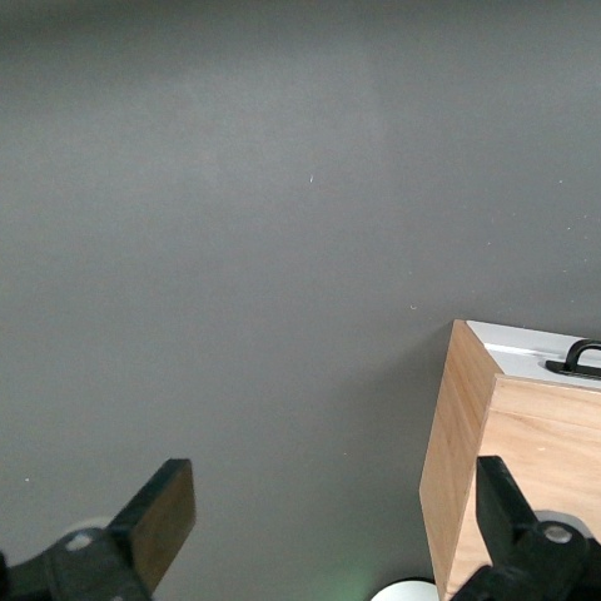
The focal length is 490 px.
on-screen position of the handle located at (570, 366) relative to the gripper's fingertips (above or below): Above.
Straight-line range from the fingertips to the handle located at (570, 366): 14.8 inches.
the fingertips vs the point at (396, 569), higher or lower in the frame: Higher.
